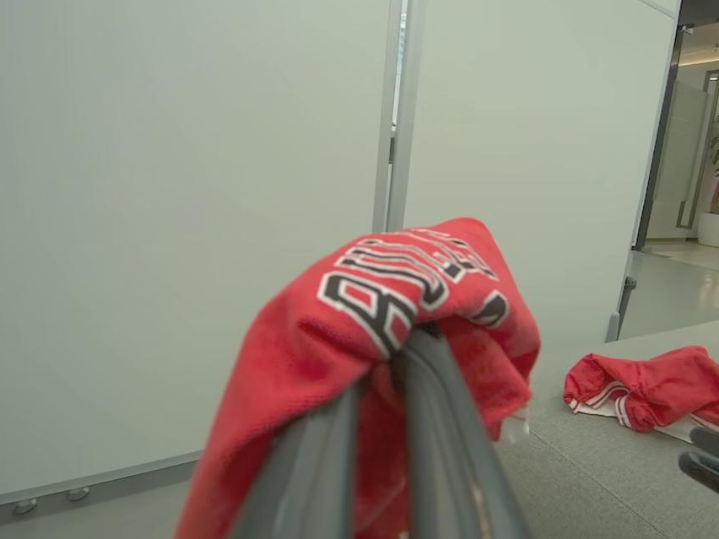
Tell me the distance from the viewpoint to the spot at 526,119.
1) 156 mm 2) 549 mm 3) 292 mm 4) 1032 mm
4
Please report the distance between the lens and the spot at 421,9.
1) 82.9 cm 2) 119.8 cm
1
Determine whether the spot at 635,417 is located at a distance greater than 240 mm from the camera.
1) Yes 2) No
1
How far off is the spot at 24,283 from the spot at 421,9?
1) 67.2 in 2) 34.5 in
2
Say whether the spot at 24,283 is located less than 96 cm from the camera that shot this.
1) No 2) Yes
2
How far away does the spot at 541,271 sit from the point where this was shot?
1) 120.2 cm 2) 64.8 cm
1
